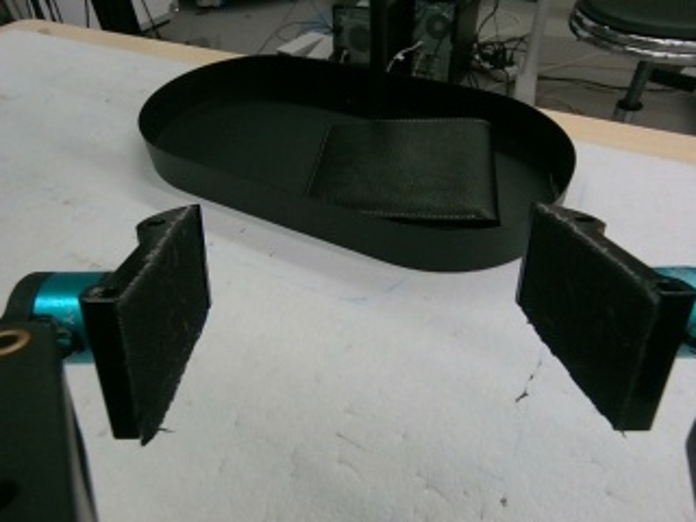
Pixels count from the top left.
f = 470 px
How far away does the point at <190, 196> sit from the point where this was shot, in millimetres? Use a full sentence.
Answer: The range from the camera to the point at <190, 196> is 306mm.
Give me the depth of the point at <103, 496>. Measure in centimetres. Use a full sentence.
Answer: The point at <103, 496> appears at a camera distance of 17.5cm.
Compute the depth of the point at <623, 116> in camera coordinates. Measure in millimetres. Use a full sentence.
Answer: Measured from the camera, the point at <623, 116> is 1001mm away.
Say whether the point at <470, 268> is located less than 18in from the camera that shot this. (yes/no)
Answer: Yes.
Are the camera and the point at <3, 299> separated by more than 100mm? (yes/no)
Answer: Yes.
